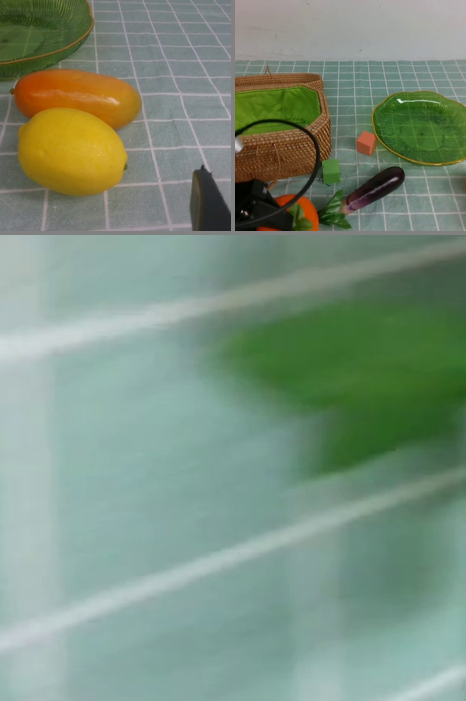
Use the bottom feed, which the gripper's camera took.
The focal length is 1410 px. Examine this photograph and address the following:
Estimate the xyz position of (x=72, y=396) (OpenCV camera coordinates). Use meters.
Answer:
(-0.022, -0.010, 0.198)

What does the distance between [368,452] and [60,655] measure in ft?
0.19

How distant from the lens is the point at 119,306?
0.648 ft

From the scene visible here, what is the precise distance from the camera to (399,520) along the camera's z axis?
24.3 centimetres

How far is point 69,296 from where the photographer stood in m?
0.19

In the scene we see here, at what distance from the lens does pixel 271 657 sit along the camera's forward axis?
0.765 feet

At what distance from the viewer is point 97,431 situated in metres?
0.20

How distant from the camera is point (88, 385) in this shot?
198 mm

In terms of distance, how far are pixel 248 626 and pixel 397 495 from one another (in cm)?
3.5

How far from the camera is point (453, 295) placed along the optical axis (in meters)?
0.23

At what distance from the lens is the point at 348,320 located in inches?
8.51

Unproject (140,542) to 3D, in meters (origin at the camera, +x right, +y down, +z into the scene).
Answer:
(-0.013, 0.011, 0.212)

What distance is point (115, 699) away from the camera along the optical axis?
0.714 ft

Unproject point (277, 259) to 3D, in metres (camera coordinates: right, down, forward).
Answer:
(0.007, -0.031, 0.210)

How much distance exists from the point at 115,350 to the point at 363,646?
7.7 centimetres

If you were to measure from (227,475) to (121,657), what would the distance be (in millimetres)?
31
